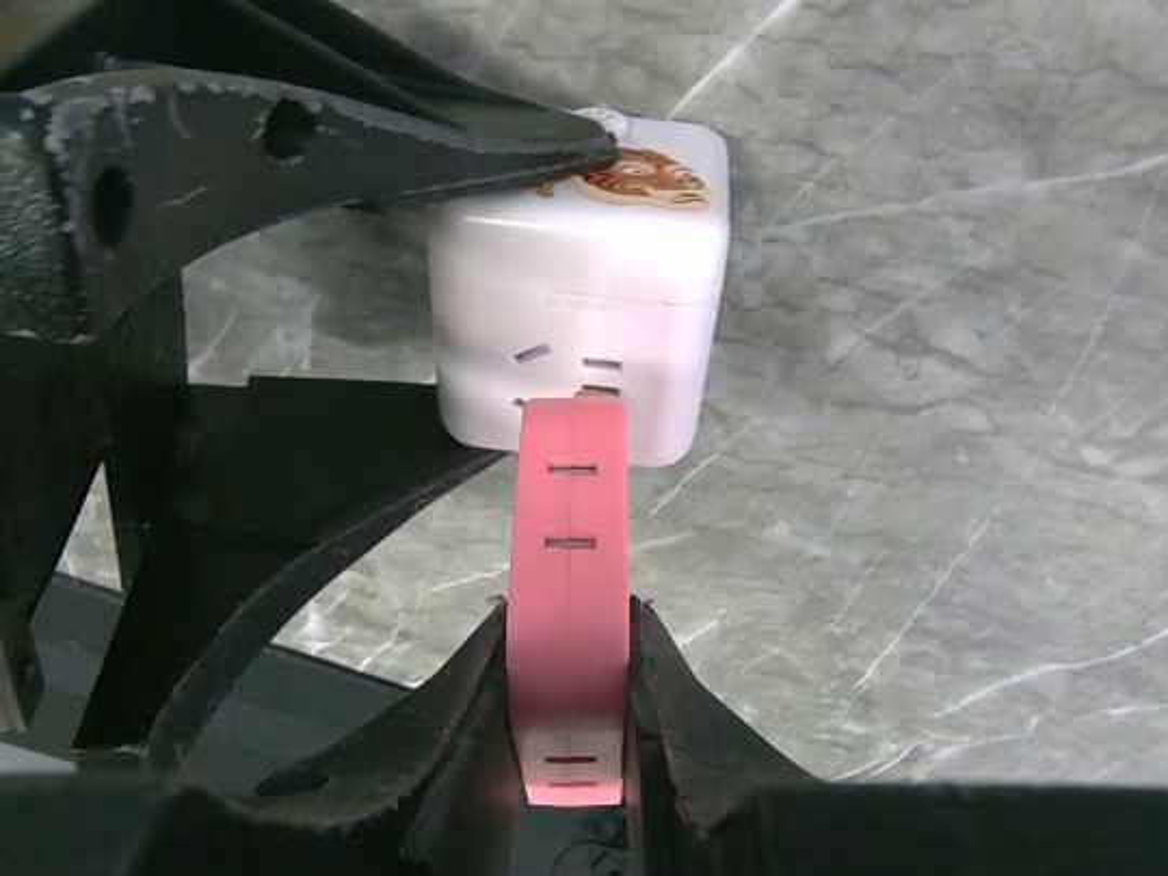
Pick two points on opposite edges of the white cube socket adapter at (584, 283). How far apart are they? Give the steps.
Actual size ≈ 5.5 cm
Opposite edges: (432, 267), (718, 298)
Size in the image = √((718 − 432)² + (298 − 267)²) = 288 px
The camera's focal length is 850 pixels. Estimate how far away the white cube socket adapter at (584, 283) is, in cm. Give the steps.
Depth = focal length × actual size / size in the image = 850 × 5.5 / 288 = 16.2 cm
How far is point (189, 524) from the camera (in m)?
0.161
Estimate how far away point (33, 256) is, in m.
0.076
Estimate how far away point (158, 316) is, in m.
0.162
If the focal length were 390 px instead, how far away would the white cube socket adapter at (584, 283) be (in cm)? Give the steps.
Depth = focal length × actual size / size in the image = 390 × 5.5 / 288 = 7.4 cm
